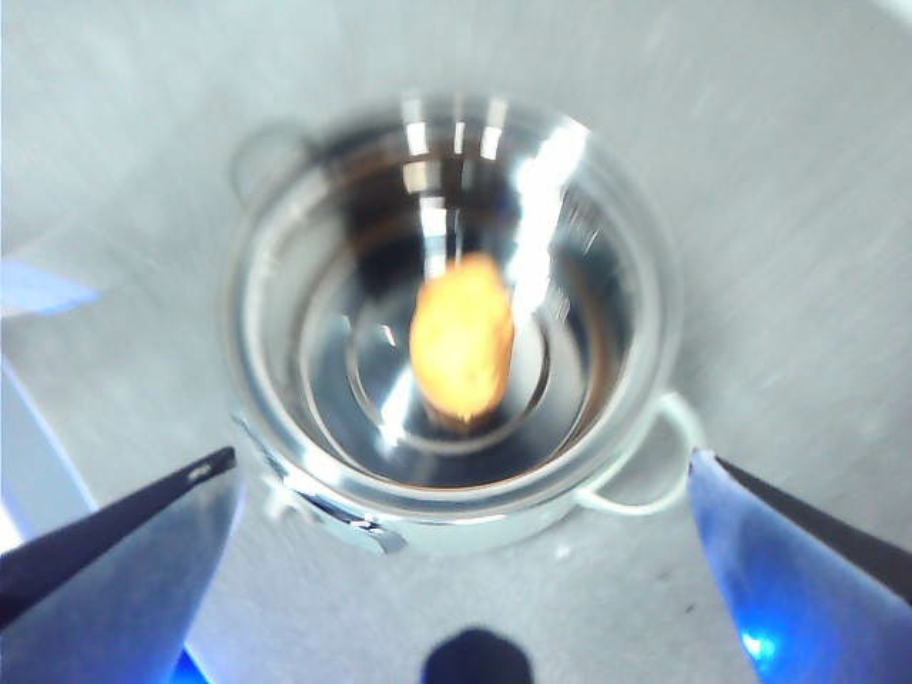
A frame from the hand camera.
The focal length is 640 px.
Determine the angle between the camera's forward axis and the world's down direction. 21 degrees
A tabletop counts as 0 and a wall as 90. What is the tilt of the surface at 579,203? 58 degrees
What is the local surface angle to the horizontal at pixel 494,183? 67 degrees
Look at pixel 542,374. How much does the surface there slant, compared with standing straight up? 68 degrees
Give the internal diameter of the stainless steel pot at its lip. 21.5 centimetres
